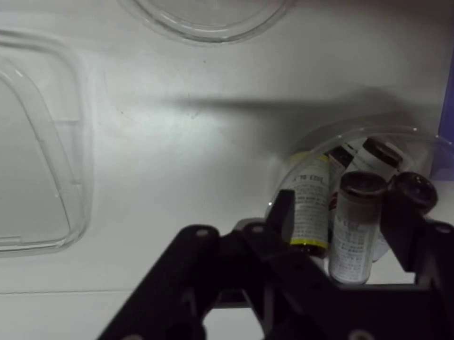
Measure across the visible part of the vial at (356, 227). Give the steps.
Physical size ≈ 2.2 cm
Edge pixels: (333, 224), (376, 231)
Size in pixels = √((376 - 333)² + (231 - 224)²) = 44 px
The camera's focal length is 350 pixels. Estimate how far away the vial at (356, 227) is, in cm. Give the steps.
Depth = focal length × physical size / size in pixels = 350 × 2.2 / 44 = 17.5 cm
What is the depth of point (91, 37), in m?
0.206
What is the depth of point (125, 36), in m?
0.207
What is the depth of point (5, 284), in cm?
25.6
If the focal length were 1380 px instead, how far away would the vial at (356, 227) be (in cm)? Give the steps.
Depth = focal length × physical size / size in pixels = 1380 × 2.2 / 44 = 69.0 cm
